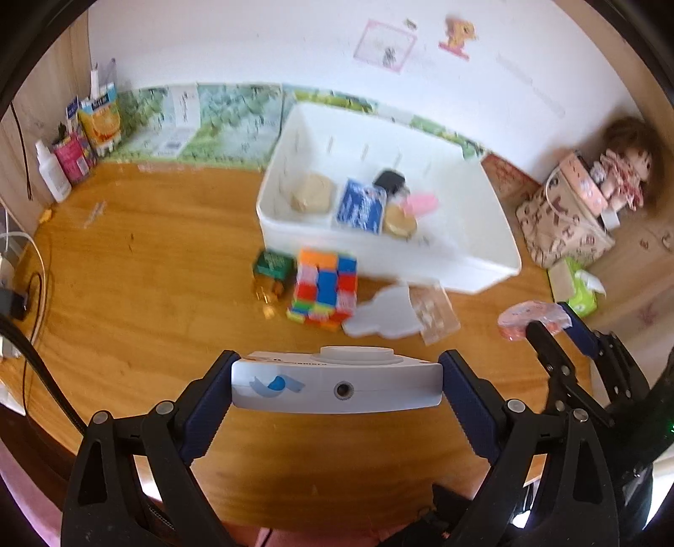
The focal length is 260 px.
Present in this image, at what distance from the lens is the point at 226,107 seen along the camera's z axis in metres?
0.337

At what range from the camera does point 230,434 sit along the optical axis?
19.7cm

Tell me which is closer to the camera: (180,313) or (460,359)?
(460,359)

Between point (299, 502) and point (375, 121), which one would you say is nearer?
point (299, 502)

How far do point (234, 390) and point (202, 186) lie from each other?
32.1 cm

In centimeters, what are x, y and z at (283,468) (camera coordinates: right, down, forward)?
(-5.1, 17.7, 19.3)

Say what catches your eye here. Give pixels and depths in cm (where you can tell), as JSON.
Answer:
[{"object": "wooden table", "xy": [139, 303], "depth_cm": 22.6}, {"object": "clear plastic packet", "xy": [436, 313]}, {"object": "blue box", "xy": [362, 205], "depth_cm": 30.8}, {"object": "multicoloured cube puzzle", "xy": [324, 290], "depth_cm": 22.4}, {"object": "green-topped little bottle", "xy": [272, 273], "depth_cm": 23.9}]

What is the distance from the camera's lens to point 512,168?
0.387 meters

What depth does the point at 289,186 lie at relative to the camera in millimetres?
338

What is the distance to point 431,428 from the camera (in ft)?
0.785

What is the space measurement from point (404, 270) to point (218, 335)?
206mm

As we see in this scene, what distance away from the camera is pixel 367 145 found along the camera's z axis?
376 millimetres

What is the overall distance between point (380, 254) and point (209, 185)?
258 mm

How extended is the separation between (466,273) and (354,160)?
261 mm

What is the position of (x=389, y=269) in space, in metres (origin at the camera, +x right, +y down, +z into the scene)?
(0.056, -0.013, 0.273)

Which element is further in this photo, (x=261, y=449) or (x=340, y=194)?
(x=340, y=194)

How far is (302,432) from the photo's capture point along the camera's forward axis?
0.702 feet

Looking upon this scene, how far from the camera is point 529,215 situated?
427 mm
